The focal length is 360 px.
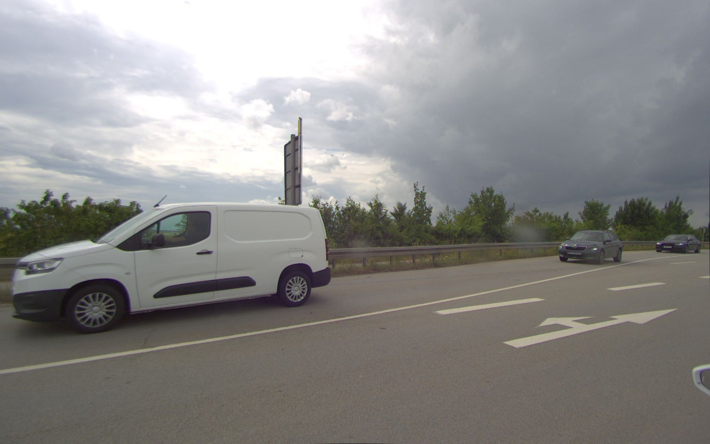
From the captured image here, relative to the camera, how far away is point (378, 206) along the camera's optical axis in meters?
21.4

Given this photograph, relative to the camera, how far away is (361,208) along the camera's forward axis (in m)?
20.1

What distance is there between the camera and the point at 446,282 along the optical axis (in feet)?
32.4

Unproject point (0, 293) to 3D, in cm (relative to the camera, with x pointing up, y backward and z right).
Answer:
(-118, -650, -639)

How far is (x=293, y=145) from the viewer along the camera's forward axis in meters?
15.3

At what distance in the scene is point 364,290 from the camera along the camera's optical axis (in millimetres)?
8296

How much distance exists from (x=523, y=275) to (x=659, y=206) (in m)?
50.0

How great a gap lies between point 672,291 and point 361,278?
7923 mm

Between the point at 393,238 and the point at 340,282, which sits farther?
the point at 393,238

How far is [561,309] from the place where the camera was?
6.85m

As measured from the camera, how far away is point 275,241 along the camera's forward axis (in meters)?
6.47

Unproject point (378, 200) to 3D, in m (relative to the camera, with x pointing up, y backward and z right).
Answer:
(1.34, -21.35, 1.23)

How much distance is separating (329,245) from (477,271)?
703cm

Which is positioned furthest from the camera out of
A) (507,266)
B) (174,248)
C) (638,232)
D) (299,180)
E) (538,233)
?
(638,232)

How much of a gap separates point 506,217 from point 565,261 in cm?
1264

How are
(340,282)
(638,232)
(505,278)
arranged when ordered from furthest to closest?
(638,232) > (505,278) > (340,282)

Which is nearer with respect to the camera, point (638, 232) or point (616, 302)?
point (616, 302)

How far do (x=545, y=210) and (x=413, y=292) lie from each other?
33063mm

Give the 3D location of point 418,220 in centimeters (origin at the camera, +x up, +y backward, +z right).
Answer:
(26, -2371, 394)

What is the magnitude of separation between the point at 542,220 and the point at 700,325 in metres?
29.3

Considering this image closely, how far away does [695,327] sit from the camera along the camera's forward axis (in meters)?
5.78

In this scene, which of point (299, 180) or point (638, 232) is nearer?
point (299, 180)

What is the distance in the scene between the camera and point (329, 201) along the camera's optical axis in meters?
20.1
